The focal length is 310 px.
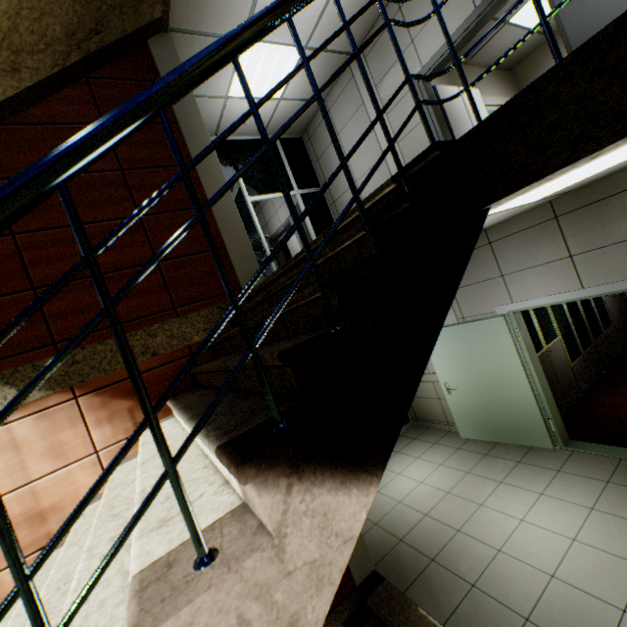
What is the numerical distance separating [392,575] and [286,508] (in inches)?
152

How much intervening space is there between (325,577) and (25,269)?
3.33 meters

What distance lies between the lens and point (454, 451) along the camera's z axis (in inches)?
210

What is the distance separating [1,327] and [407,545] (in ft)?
15.6

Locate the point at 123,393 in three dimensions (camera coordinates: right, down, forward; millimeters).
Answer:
(-1729, 728, 2859)

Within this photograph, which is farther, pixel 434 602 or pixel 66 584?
pixel 434 602

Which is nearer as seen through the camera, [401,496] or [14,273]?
[14,273]

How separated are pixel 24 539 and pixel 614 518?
210 inches

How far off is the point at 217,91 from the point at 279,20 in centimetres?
472

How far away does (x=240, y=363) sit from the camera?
0.80 m

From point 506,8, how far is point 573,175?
571 centimetres

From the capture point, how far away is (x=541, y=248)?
3893 mm

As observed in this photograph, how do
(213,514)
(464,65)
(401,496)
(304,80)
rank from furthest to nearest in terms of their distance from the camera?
(464,65) → (304,80) → (401,496) → (213,514)

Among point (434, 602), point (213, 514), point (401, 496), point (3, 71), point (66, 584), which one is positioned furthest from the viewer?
point (401, 496)

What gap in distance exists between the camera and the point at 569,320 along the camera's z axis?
564cm

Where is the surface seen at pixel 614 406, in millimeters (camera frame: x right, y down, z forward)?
(4726, 1452, 4918)

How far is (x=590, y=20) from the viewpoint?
2873mm

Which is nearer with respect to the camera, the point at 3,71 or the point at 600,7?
the point at 3,71

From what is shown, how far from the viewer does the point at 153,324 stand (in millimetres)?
3070

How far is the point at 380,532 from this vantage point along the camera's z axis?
165 inches

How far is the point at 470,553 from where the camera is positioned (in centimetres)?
342

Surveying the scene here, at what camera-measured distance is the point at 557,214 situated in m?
3.65

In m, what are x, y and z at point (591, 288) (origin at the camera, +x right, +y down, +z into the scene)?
(3.19, -0.29, 3.60)
